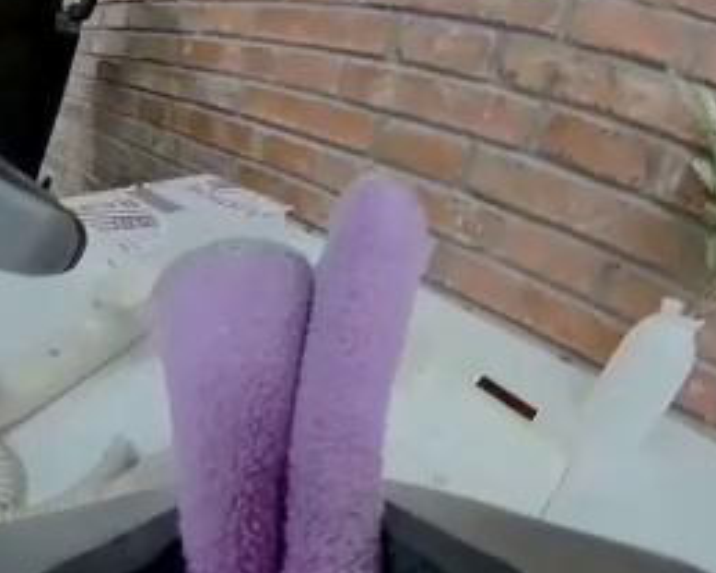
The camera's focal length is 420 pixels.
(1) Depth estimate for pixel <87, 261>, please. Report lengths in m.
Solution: 0.372 metres.
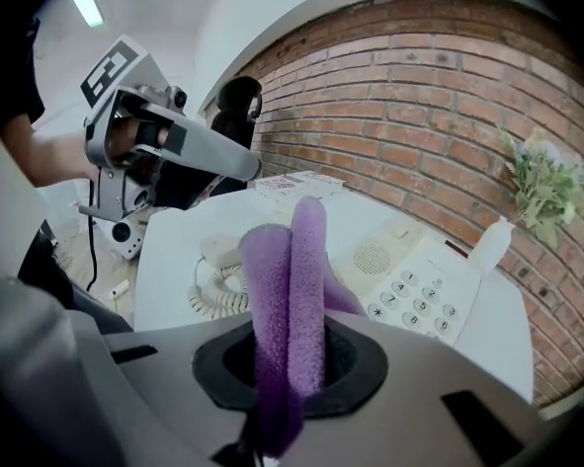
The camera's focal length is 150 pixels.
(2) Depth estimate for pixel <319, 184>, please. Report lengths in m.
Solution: 0.431 metres.
